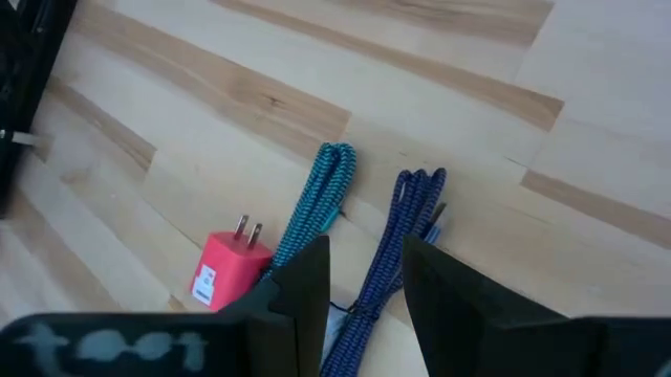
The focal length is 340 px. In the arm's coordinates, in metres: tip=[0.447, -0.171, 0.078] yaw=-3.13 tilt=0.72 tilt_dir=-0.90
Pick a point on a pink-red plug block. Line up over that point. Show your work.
Pink-red plug block: at (232, 274)
Spot straight below the gripper: (431, 254)
Error right in the picture ≈ -0.107 m
Error up in the picture ≈ -0.011 m
Picture right, in the arm's axes = (cos(yaw), sin(yaw)) = (cos(-3.13), sin(-3.13)) = (-1.000, -0.012)
Picture up, in the arm's axes = (-sin(yaw), cos(yaw)) = (0.012, -1.000)
Move = error right · picture right + error up · picture up = -0.107 · (-1.000, -0.012) + (-0.011) · (0.012, -1.000) = (0.107, 0.012) m
Target = tip + move = (0.447, -0.171) + (0.107, 0.012) = (0.554, -0.159) m
Length of the move = √(0.107² + 0.012²) = 0.108 m
Already lined up (within 0.02 m)? 0.108 ≥ 0.02, so no
